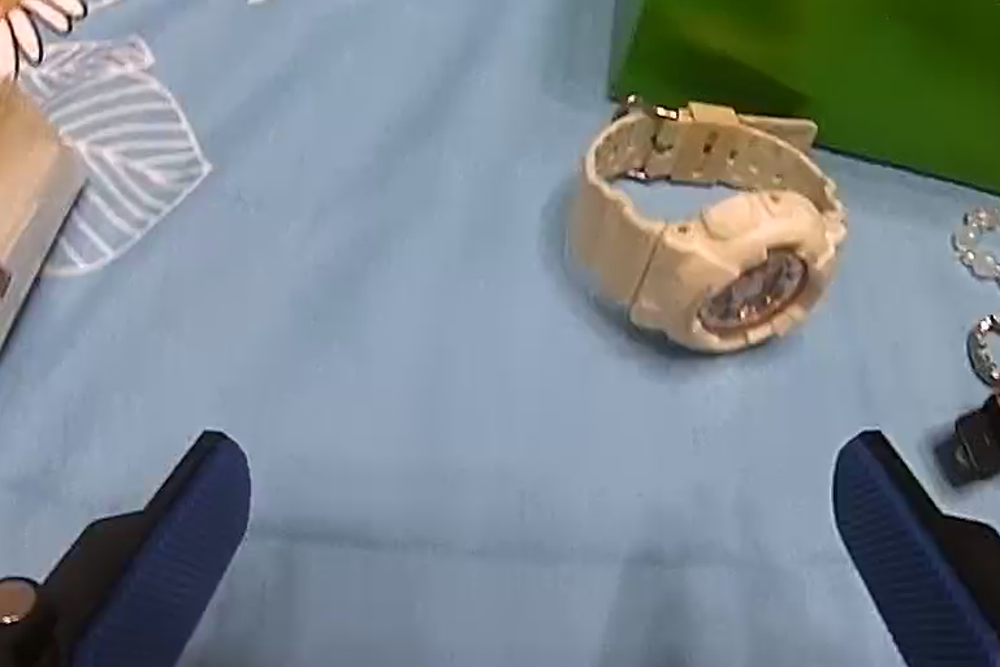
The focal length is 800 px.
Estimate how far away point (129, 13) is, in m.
0.213
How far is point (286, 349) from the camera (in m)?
0.170
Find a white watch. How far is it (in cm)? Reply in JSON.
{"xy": [730, 277], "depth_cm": 16.1}
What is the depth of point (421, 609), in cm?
14.5
